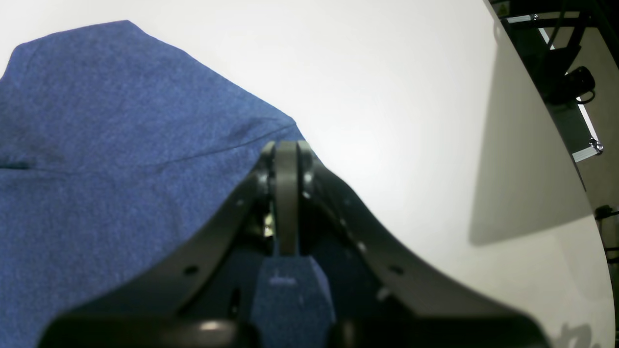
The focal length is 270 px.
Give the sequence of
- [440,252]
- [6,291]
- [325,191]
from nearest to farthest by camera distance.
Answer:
[325,191] → [6,291] → [440,252]

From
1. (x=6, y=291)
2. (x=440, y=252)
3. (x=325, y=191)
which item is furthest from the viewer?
(x=440, y=252)

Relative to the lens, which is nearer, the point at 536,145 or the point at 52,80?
the point at 52,80

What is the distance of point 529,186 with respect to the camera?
26.7cm

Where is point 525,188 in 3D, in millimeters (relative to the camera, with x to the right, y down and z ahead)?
(214, 14, 265)

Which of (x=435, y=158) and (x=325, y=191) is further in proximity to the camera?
(x=435, y=158)

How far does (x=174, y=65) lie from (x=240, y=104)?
0.06 m

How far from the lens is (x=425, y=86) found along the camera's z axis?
272 mm

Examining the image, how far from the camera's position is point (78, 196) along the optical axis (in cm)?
18.6

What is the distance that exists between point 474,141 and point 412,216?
10.7cm

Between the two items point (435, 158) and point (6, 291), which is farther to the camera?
point (435, 158)

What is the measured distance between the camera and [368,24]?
277mm

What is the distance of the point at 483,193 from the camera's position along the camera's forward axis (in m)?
0.25

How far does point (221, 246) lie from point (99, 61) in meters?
0.23

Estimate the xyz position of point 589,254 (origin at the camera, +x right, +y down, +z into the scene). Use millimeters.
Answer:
(276, 79, 261)

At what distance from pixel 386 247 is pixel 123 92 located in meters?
0.23

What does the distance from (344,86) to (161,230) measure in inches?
7.69

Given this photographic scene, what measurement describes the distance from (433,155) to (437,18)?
16.4 centimetres

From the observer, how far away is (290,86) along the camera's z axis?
0.792 ft

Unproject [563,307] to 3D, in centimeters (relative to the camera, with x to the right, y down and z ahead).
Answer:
(23.1, 12.1, 24.1)

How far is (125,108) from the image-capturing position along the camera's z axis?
206 mm

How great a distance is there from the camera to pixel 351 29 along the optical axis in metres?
0.27

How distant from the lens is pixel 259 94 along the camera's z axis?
0.23 metres
